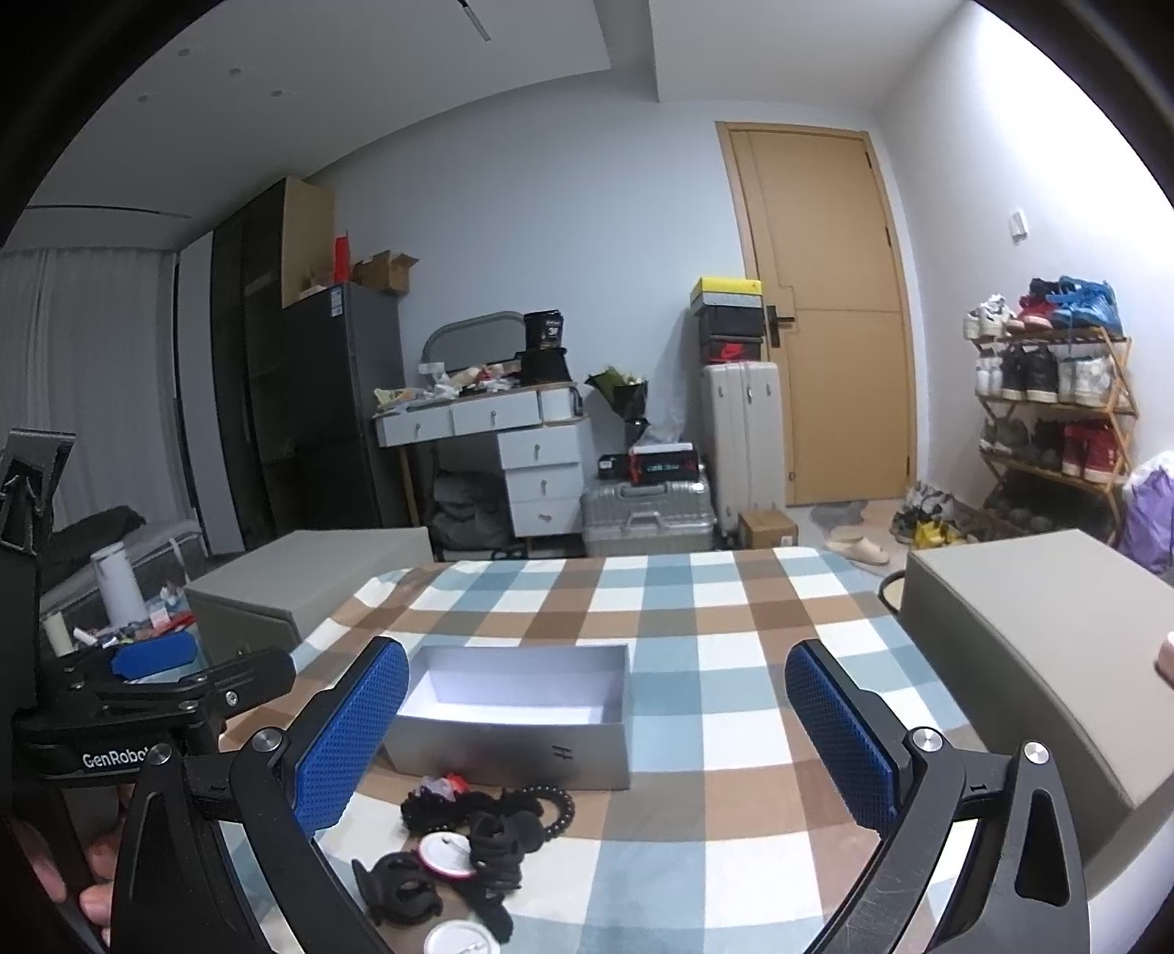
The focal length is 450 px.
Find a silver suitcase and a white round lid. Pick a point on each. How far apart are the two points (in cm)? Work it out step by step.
Silver suitcase: at (662, 518), depth ≈ 158.4 cm
White round lid: at (442, 853), depth ≈ 19.8 cm
Offset across the image ≈ 35.6 cm
Depth offset = 158.4 - 19.8 = 138.6 cm
Distance = √(offset across the image² + depth offset²) = √(35.6² + 138.6²) = 143.1 cm
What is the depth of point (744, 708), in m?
0.331
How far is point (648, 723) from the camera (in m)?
0.331
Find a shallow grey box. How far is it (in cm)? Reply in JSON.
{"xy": [548, 726], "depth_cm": 25.4}
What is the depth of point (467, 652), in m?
0.358
